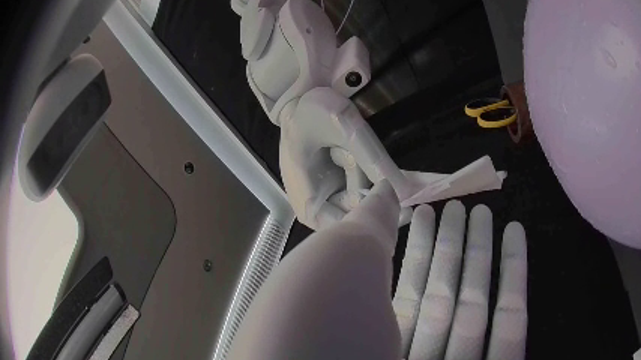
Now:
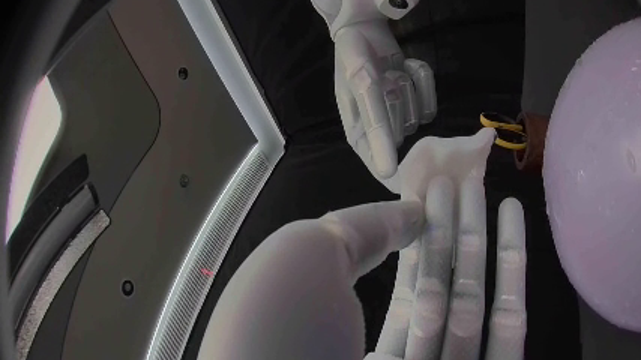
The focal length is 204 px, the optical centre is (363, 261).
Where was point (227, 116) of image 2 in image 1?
[237, 196]
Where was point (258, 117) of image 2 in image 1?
[267, 190]
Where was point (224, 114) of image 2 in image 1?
[234, 195]
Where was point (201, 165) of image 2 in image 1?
[221, 247]
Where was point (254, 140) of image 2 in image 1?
[266, 211]
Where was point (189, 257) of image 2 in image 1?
[223, 335]
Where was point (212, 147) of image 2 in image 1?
[228, 228]
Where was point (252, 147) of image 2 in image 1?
[266, 218]
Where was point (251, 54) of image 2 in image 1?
[247, 133]
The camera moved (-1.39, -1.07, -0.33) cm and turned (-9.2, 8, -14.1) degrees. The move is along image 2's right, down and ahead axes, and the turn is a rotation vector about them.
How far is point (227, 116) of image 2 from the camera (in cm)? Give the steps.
Match in image 1: (237, 196)
Lens distortion: too large to triangulate
Depth: about 102.8 cm
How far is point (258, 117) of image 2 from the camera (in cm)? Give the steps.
Match in image 1: (267, 190)
Lens distortion: too large to triangulate
Depth: about 118.2 cm
